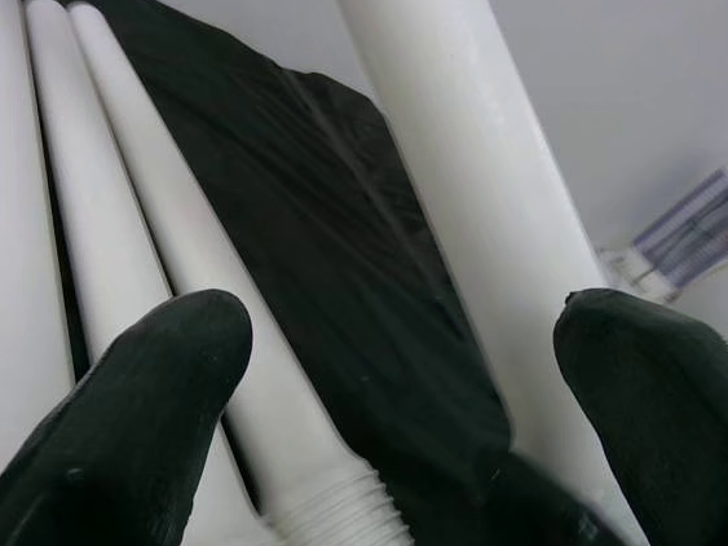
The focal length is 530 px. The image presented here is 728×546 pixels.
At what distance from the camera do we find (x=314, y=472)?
0.169 meters

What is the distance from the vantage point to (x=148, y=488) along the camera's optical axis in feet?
0.202

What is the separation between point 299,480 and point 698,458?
12.6 cm

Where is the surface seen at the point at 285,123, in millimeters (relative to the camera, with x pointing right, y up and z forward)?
(-66, 125, 443)

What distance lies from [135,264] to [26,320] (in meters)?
0.040

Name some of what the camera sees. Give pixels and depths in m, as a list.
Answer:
- raised leg (482, 230): 0.110 m

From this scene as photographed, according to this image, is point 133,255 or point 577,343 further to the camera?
point 133,255

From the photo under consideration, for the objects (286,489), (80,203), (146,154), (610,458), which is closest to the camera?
(610,458)

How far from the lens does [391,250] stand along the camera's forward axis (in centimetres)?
39.5

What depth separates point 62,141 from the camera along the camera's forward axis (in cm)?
21.6

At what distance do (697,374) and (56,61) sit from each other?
28.4cm

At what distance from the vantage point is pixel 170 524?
6.6 cm

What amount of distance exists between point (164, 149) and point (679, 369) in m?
0.240

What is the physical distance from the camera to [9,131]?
19.6 cm

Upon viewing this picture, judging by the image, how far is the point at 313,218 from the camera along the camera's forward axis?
0.365 m

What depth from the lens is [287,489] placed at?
0.162 m

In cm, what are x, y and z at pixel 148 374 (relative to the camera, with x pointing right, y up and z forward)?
(-2.8, -1.3, 6.7)

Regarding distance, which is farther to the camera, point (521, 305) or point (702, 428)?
point (521, 305)
